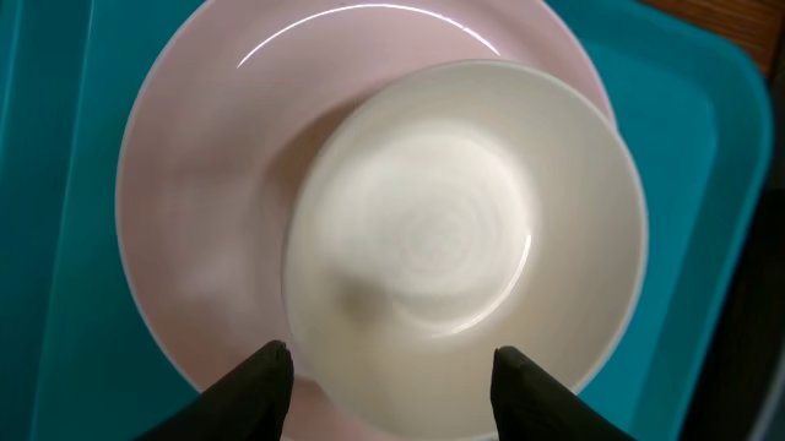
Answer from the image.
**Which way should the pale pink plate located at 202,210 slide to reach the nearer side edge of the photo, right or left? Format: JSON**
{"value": "left"}

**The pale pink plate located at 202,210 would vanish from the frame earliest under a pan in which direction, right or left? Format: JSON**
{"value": "right"}

